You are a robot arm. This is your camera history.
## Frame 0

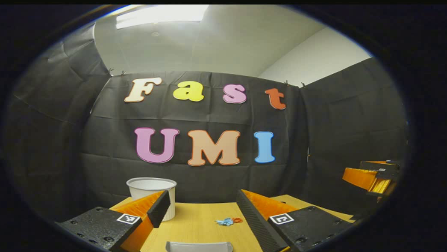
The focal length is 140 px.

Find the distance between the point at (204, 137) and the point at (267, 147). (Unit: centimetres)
35.2
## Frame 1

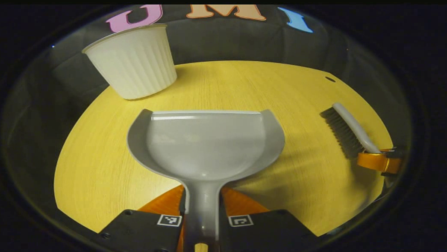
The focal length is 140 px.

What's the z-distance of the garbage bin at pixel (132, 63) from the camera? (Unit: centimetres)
18.7
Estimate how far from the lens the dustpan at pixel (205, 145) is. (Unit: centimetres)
16.8
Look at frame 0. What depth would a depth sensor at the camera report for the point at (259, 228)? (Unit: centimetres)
6.6
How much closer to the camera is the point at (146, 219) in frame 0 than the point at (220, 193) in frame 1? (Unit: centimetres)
4.6
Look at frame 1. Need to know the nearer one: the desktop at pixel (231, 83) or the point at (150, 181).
point at (150, 181)
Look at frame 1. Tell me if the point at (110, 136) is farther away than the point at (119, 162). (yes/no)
Yes.
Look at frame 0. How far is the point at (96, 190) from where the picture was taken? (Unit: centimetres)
44.2
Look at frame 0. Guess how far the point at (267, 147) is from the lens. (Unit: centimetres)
73.1
